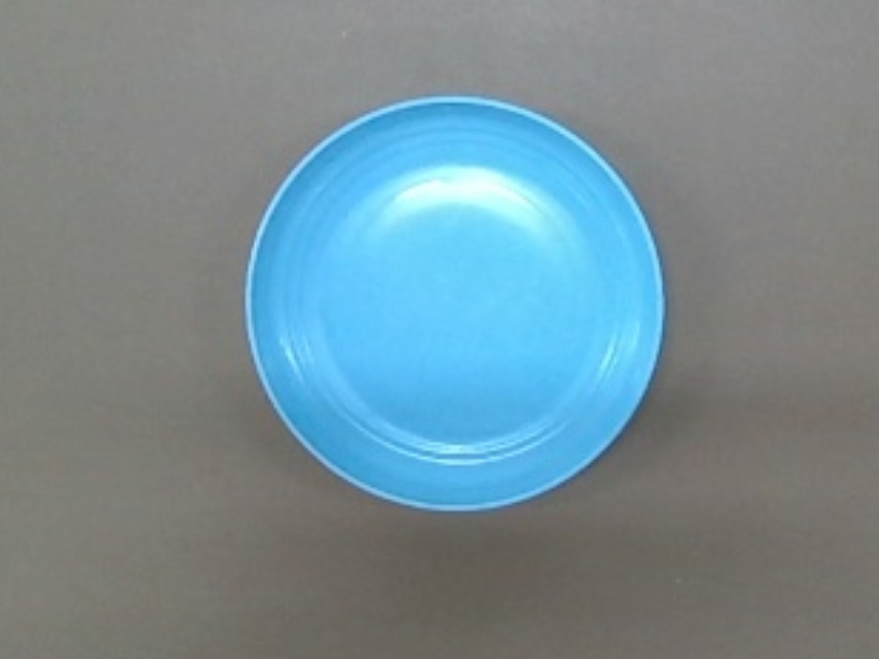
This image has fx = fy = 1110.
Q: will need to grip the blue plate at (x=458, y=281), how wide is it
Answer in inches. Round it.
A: 8 inches
